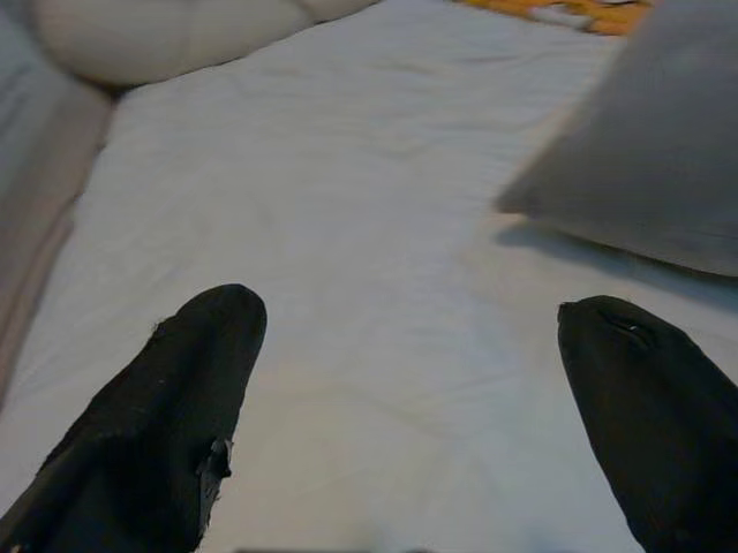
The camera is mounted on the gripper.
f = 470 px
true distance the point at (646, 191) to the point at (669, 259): 51 millimetres.
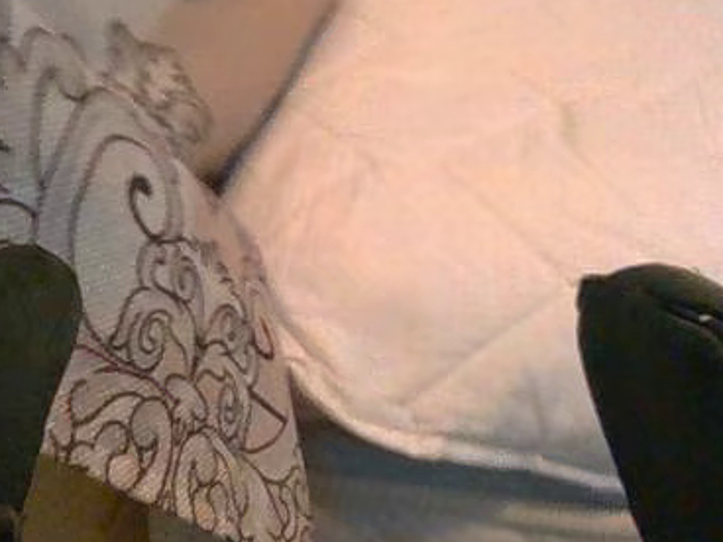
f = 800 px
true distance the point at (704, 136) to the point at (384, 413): 205 millimetres.
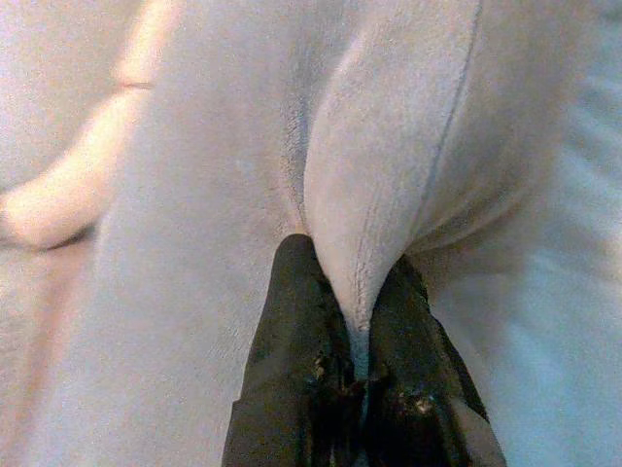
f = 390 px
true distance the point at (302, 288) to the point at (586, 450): 156 millimetres.
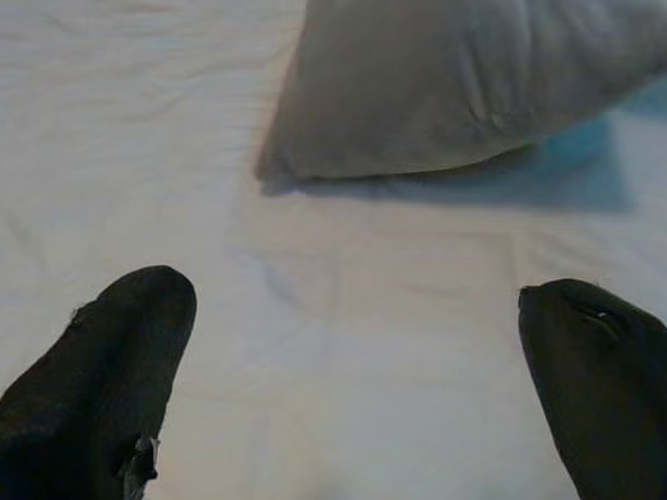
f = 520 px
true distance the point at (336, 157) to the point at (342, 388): 160 millimetres.
